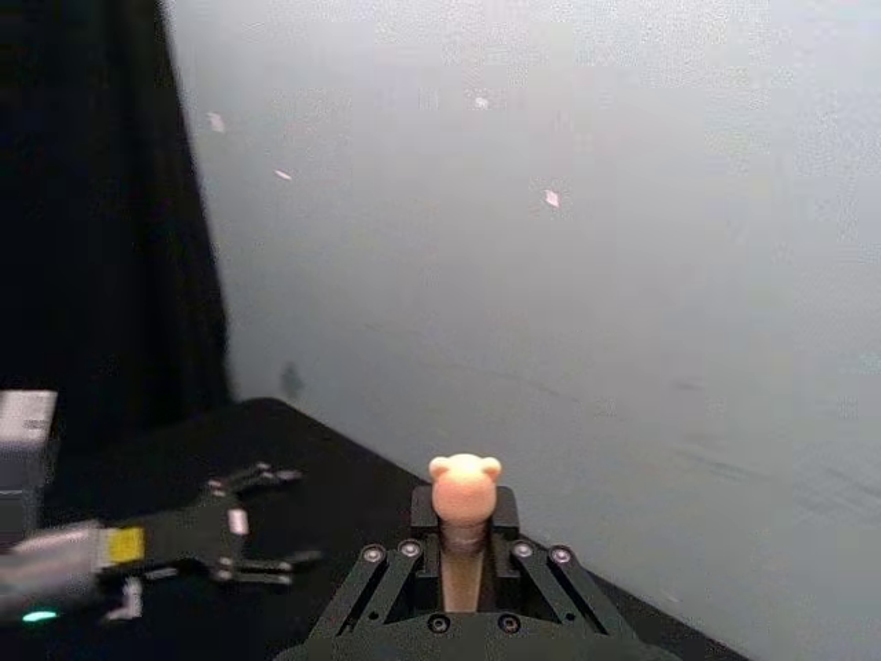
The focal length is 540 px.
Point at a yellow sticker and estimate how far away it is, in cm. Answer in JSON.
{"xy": [124, 543], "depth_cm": 38.2}
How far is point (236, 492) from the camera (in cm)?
43.5
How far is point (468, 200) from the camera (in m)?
0.538
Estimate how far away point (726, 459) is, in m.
0.423
